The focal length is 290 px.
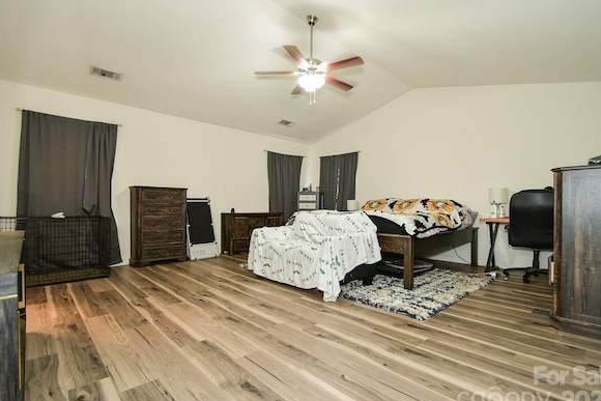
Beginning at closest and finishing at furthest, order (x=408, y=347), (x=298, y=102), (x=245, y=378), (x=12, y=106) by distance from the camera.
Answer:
(x=245, y=378)
(x=408, y=347)
(x=12, y=106)
(x=298, y=102)

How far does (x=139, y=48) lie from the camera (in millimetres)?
3393

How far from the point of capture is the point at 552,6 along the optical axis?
2.33 meters

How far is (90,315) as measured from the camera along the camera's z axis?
2.47 metres

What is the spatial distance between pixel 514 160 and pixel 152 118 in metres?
5.55

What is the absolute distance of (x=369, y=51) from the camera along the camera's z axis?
151 inches

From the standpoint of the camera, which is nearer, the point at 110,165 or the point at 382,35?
the point at 382,35

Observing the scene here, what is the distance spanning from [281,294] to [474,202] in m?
3.46

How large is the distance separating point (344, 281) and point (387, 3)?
8.82ft

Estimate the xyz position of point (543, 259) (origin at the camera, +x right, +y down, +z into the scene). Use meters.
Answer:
(3.41, 0.83, 4.02)

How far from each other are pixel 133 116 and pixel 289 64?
2530 mm

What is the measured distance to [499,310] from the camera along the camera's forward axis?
100 inches

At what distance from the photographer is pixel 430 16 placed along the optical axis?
9.05 feet

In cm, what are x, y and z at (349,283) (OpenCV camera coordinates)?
(57, 96, 337)

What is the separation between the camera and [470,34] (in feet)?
9.71

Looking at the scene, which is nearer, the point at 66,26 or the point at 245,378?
the point at 245,378

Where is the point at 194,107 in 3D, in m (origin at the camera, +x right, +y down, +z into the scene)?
(-1.71, -1.50, 4.84)

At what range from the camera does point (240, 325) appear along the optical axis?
2.25 metres

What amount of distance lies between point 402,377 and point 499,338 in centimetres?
95

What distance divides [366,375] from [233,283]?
220 centimetres

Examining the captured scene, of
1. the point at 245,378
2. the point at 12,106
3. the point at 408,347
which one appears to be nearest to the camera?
the point at 245,378

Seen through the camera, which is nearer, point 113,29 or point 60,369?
point 60,369

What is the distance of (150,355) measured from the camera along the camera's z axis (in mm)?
1807
